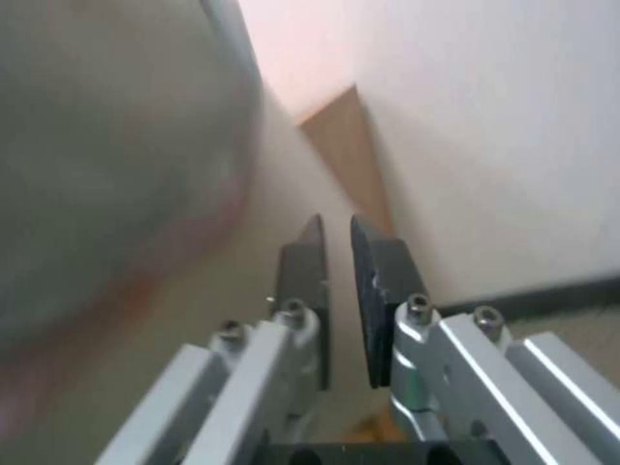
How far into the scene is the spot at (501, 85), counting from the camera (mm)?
513 millimetres
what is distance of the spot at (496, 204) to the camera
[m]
0.571 metres
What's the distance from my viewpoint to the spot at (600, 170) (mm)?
509 millimetres
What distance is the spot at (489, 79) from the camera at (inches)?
20.3 inches
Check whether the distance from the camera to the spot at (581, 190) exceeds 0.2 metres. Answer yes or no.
yes
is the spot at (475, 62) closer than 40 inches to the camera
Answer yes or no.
yes
